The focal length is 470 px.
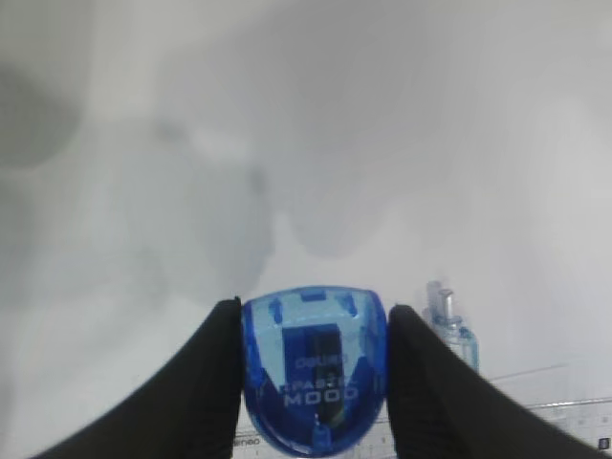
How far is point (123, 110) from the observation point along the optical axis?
157 millimetres

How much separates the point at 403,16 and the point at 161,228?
11.3cm

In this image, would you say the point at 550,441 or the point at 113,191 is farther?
the point at 113,191

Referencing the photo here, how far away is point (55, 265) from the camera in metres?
0.160

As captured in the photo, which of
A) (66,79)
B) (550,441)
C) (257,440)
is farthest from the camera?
(257,440)

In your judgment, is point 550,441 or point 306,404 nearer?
point 550,441

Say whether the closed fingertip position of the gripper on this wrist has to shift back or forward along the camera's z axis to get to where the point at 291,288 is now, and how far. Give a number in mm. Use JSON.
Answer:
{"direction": "forward", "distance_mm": 55}

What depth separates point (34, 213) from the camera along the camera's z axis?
15.7 centimetres

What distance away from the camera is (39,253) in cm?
15.9

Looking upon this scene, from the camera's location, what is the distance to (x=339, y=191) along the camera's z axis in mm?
174

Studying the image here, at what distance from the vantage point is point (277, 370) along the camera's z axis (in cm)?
9.9

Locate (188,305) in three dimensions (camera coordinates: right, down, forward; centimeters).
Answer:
(-4.3, 3.3, 17.0)

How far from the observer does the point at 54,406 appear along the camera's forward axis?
167mm

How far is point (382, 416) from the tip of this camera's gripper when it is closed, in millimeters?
87

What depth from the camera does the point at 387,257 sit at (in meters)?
0.181

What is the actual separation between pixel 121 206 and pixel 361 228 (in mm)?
86

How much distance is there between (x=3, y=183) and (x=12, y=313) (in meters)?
0.044

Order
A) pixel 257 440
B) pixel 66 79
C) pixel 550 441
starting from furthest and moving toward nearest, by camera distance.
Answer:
pixel 257 440, pixel 66 79, pixel 550 441

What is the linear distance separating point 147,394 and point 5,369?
0.117 meters

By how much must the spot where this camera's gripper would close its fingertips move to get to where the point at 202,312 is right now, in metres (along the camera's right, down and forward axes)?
(-0.040, 0.004, 0.051)

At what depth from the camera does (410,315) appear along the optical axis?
4.36 inches

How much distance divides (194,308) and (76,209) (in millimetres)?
53

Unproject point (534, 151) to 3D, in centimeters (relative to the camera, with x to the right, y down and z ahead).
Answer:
(8.8, -2.4, 18.4)

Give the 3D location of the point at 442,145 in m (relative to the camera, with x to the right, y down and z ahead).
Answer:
(0.051, -0.026, 0.178)

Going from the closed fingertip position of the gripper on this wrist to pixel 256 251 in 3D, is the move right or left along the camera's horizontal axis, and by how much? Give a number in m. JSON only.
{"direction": "left", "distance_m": 0.021}
